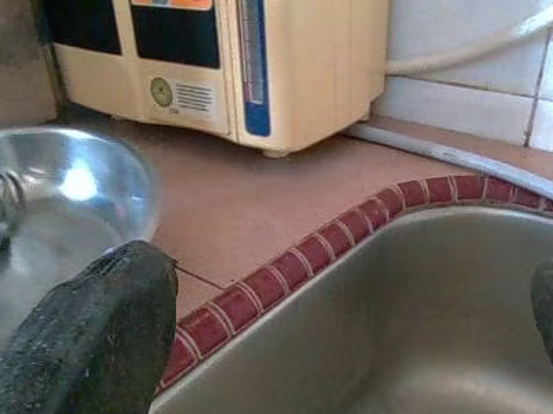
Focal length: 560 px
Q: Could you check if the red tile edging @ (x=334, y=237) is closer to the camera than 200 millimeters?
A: No.
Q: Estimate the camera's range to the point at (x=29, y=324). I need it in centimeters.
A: Maybe 7.1 centimeters.
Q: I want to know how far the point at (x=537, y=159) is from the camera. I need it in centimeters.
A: The camera is 38.0 centimeters from the point at (x=537, y=159).
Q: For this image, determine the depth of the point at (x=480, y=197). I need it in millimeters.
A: The depth is 344 millimeters.
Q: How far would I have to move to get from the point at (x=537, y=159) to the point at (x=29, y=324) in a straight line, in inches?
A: That's roughly 15.0 inches.
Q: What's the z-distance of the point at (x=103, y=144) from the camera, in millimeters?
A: I'd estimate 272 millimeters.
